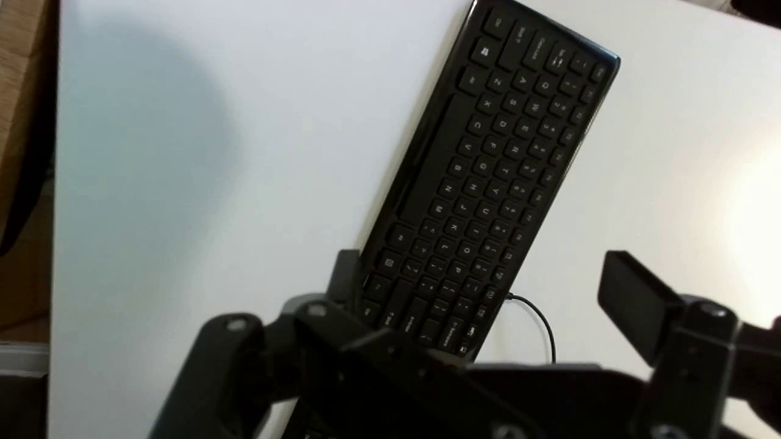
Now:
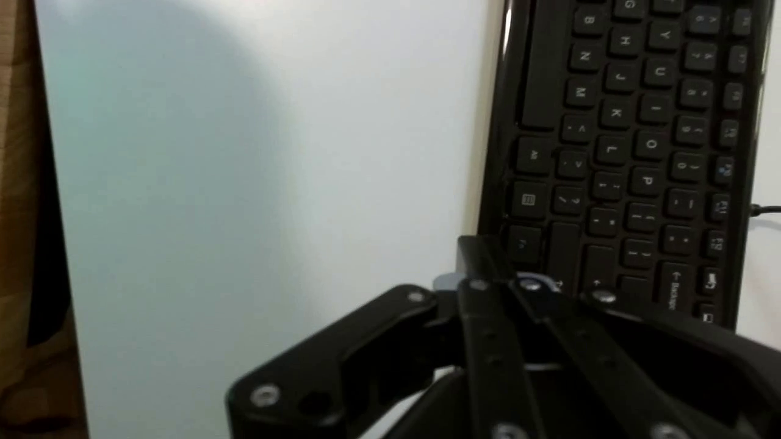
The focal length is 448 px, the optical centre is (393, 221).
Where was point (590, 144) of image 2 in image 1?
[434, 240]
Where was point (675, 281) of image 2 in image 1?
[453, 327]
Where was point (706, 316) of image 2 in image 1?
[462, 348]
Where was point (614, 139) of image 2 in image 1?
[447, 242]
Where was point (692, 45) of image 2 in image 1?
[507, 201]
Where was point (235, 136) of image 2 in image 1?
[207, 166]
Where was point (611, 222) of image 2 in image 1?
[431, 287]
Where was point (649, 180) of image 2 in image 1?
[458, 270]
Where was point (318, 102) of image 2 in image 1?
[273, 160]
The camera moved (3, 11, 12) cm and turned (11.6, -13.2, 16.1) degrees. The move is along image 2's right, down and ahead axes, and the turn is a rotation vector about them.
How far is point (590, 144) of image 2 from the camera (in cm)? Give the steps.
Match in image 1: (434, 240)
Lens distortion: small
Without the rotation = (434, 240) rotated by (-11.6, 13.2, -16.1) degrees = (561, 307)
Shift in y = 307 - 144 = 163 px
Pixels from centre = 307 - 221 = 86 px
Depth = (focal length * move down - pixels from centre * move ahead) / shift = (448 * 11 - 86 * 12) / 163 = (4928 - 1032) / 163 = 3896 / 163 = 23.9 cm
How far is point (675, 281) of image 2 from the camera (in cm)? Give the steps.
Match in image 1: (453, 327)
Lens distortion: small
Without the rotation = (453, 327) rotated by (-11.6, 13.2, -16.1) degrees = (617, 399)
Shift in y = 399 - 281 = 118 px
Pixels from centre = 399 - 221 = 178 px
Depth = (focal length * move down - pixels from centre * move ahead) / shift = (448 * 11 - 178 * 12) / 118 = (4928 - 2136) / 118 = 2792 / 118 = 23.7 cm
